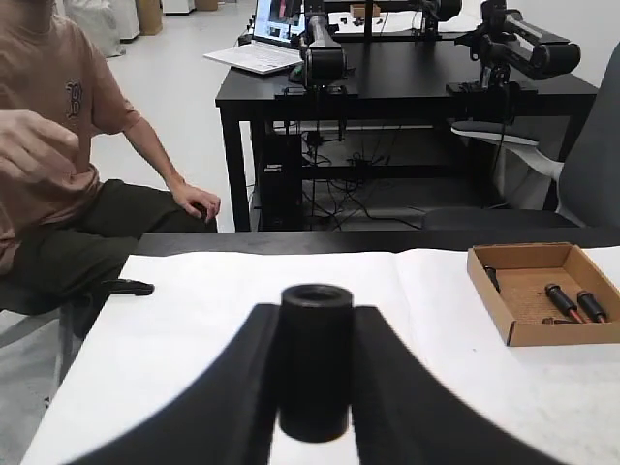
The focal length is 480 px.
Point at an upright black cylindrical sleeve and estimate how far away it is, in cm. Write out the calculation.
Pixel: (316, 383)
Endpoints: (315, 442), (317, 284)
Apparent size = √((317 − 315)² + (442 − 284)²) = 158 px
Actual size ≈ 3.6 cm
Distance = focal length × actual size / apparent size = 480 × 3.6 / 158 = 10.9 cm
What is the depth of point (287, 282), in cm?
68.8
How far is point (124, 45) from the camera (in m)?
5.125
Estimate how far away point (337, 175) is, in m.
2.440
